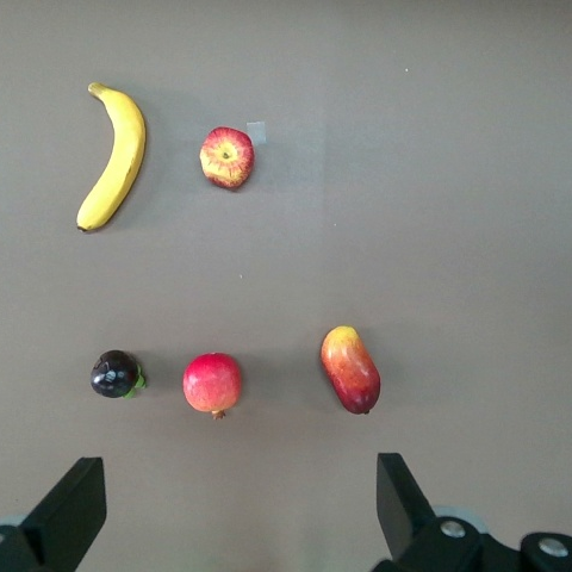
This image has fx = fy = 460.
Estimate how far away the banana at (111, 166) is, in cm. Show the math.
True size ≈ 16.2 cm
Edges: (107, 219), (119, 92)
Apparent size = √((119 - 107)² + (219 - 92)²) = 128 px
Depth = focal length · true size / apparent size = 460 · 16.2 / 128 = 58.2 cm
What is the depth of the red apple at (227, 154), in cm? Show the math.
True size ≈ 7.1 cm
Edges: (218, 185), (236, 130)
Apparent size = √((236 - 218)² + (185 - 130)²) = 58 px
Depth = focal length · true size / apparent size = 460 · 7.1 / 58 = 56.3 cm
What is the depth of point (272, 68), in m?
0.602
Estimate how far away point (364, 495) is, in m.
0.673
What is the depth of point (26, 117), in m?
0.605
